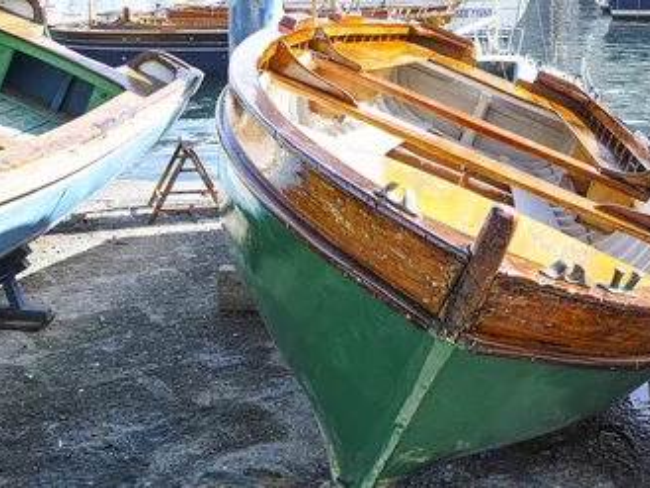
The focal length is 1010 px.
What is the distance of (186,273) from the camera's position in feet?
23.1

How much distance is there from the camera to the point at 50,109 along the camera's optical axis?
834 centimetres

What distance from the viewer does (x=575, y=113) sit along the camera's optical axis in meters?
6.67

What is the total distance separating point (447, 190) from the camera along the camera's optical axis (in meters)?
4.68

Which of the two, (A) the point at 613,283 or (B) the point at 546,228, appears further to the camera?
(B) the point at 546,228

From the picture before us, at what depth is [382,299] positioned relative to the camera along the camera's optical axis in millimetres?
3403

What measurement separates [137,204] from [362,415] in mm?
5731

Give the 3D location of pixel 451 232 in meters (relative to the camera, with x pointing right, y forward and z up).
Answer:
(0.42, 3.29, 0.04)

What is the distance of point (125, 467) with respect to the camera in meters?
4.52

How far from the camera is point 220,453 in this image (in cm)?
460

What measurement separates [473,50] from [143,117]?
2.65 metres

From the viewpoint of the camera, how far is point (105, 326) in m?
6.08

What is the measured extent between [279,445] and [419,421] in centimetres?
129

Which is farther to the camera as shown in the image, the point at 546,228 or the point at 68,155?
the point at 68,155

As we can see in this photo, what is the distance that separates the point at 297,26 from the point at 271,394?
273cm

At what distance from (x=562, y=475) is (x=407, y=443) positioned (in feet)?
3.91

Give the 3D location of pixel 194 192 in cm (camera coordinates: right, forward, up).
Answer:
(-113, 888, 45)

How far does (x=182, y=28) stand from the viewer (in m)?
23.1

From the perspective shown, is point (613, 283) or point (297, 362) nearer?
point (613, 283)

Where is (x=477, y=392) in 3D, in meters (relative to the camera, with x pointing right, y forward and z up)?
(0.52, 3.45, -0.51)

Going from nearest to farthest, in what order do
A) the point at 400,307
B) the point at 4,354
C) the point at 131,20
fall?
the point at 400,307
the point at 4,354
the point at 131,20

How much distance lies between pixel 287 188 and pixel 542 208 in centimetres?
197

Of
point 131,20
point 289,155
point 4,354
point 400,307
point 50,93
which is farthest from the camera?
point 131,20
